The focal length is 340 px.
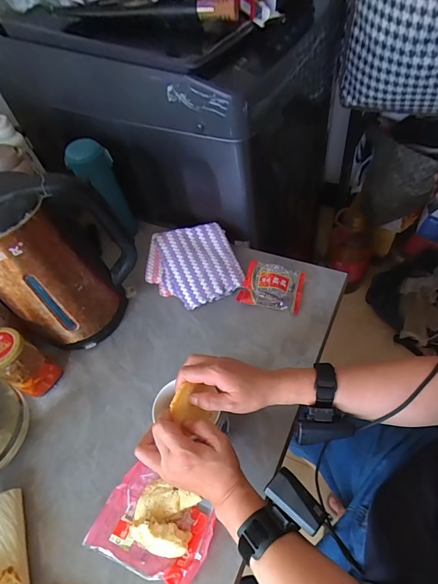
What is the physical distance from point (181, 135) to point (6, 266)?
1.069ft

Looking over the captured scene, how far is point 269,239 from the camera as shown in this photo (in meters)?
1.46

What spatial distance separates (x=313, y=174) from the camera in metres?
1.24

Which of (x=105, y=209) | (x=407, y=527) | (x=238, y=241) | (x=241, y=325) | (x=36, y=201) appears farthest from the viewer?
(x=238, y=241)

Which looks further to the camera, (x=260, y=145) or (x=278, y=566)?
(x=260, y=145)

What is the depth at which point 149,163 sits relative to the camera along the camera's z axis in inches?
27.15

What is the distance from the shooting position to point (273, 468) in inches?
17.06

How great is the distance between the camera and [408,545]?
1.034ft

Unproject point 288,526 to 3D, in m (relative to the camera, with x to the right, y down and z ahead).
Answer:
(0.074, 0.248, 0.314)

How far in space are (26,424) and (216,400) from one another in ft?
1.09

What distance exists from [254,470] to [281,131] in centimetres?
90.5

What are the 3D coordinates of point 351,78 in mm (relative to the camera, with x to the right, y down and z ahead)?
(292, -439, 794)

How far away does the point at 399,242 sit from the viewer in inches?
49.32

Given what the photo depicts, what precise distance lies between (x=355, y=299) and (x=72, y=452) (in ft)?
3.71

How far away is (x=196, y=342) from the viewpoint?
58.3 cm

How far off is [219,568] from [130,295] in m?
0.46

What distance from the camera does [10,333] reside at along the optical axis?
20.64 inches

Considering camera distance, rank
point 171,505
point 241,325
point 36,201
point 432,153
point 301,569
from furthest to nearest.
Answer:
point 432,153 > point 241,325 > point 36,201 > point 171,505 > point 301,569

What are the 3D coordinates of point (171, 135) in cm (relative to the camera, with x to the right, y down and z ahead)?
(-6.7, -23.7, 61.4)

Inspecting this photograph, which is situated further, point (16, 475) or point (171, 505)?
point (16, 475)

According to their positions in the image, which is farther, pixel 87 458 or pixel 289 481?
pixel 87 458

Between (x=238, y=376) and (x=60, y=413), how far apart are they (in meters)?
0.32

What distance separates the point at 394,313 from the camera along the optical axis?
114.6cm
